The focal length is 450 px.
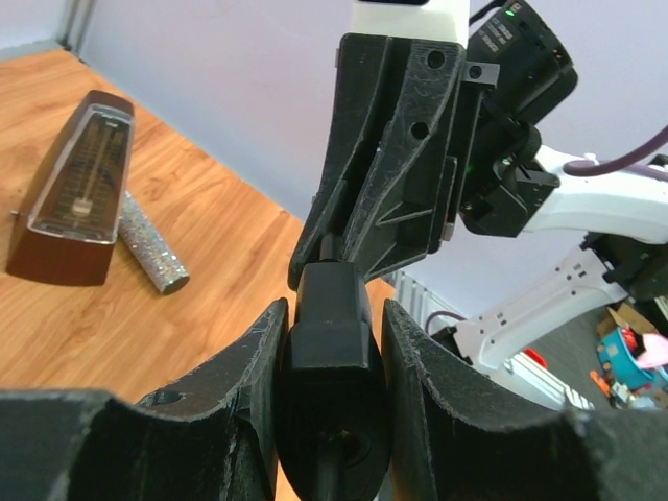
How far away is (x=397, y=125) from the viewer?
196 mm

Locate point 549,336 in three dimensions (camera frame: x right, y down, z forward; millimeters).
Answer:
(1614, 645, 3335)

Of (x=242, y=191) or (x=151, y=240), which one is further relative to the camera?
(x=242, y=191)

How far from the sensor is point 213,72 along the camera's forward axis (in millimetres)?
783

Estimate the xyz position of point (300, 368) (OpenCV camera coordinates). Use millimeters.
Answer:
(-8, 27, 103)

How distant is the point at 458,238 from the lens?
857mm

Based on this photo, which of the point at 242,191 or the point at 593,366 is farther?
the point at 593,366

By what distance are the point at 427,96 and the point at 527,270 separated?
75.1 cm

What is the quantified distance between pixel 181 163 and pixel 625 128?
706 mm

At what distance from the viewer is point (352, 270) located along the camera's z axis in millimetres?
139

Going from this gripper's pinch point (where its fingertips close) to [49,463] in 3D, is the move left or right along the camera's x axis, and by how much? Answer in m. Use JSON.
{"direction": "left", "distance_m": 0.021}

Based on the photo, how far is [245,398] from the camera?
76mm

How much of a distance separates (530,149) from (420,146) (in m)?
0.158

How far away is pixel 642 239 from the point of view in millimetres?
424

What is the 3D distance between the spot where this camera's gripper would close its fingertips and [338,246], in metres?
0.032

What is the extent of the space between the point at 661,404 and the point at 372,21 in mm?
4285

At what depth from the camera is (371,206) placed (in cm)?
18.3

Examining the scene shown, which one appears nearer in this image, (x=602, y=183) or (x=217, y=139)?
(x=602, y=183)

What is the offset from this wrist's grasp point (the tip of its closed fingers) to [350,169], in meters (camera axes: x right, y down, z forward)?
(0.006, -0.054, 0.045)

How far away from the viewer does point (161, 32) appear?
0.765 meters

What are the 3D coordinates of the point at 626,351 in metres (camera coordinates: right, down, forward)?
(2.317, 0.798, 3.497)

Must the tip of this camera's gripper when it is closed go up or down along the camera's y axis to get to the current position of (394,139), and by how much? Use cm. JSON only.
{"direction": "up", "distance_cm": 6.7}

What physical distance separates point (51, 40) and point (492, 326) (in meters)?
0.829

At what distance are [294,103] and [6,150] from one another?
1.397 feet

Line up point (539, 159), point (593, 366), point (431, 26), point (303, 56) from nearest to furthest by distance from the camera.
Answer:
1. point (431, 26)
2. point (539, 159)
3. point (303, 56)
4. point (593, 366)

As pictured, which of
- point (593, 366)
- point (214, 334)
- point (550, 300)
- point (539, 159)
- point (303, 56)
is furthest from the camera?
point (593, 366)

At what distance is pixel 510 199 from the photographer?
0.316 meters
